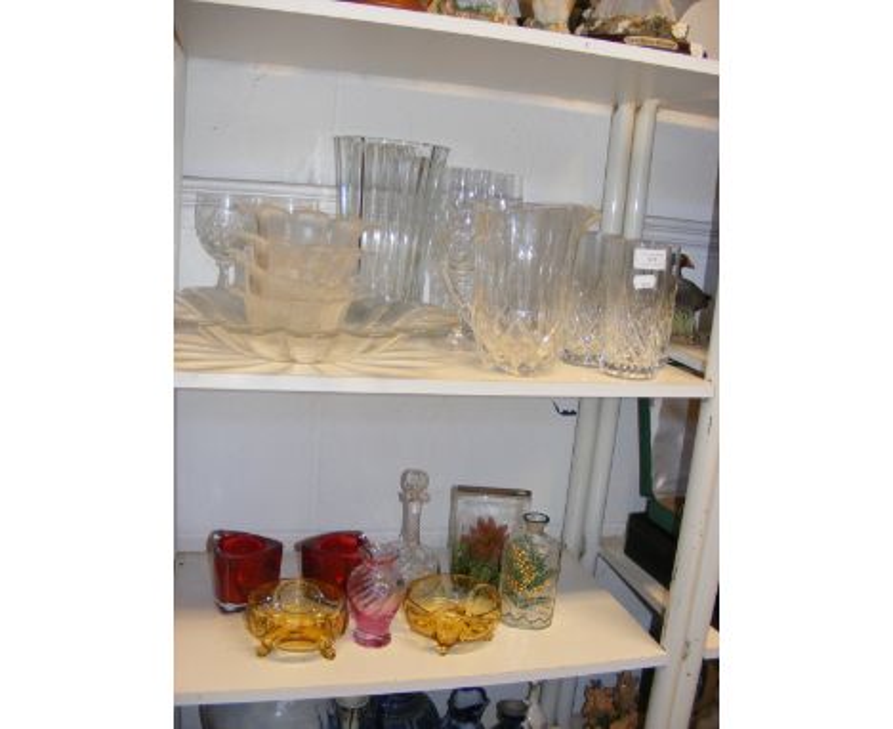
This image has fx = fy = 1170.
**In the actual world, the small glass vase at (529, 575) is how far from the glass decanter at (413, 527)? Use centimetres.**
I get 16.1 centimetres.

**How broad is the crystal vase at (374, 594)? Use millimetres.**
63 millimetres or so.

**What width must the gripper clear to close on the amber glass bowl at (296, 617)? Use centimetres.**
roughly 11.5 centimetres

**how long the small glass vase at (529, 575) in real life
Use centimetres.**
I'd say 14.0 centimetres.

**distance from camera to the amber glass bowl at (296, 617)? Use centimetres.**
It's 132.7 centimetres away.

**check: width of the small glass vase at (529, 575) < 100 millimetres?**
Yes.

